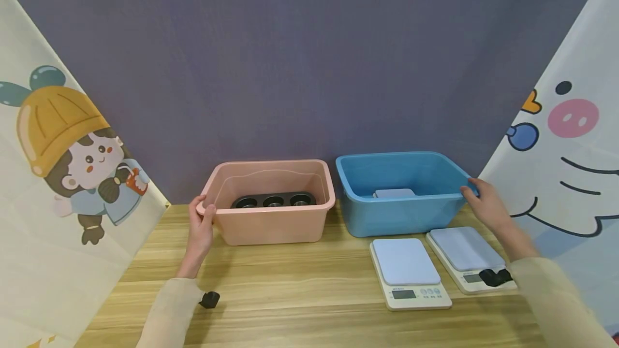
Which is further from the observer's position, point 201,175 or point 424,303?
point 201,175

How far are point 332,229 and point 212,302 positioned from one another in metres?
0.358

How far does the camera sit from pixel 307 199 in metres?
0.706

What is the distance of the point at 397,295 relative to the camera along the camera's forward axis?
486 mm

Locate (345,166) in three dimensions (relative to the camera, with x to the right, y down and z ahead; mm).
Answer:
(114, -25, 670)

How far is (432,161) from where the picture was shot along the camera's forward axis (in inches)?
27.11

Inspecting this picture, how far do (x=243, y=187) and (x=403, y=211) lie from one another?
45.7cm

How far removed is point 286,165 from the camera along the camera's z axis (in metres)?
0.650

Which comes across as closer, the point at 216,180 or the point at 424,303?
the point at 424,303

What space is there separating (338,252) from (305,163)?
11.11 inches

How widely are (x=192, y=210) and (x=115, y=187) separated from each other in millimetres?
213

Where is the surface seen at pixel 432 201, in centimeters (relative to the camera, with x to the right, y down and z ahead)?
(30.8, 7.5, 55.4)

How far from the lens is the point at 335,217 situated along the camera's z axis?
71.3cm

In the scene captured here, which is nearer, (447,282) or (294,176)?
(447,282)

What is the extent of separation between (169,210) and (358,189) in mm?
623

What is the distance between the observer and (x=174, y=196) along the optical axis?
0.714m

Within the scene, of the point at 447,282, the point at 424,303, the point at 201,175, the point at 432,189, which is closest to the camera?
the point at 424,303

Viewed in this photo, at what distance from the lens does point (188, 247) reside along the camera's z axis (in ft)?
1.525

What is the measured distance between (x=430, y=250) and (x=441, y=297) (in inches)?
5.72

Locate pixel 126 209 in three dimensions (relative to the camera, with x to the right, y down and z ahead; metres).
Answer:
(-0.454, 0.099, 0.570)

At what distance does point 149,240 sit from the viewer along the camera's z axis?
2.060ft

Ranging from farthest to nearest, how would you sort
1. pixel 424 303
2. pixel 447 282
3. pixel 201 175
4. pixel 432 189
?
pixel 432 189, pixel 201 175, pixel 447 282, pixel 424 303

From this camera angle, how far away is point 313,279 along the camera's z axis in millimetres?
530
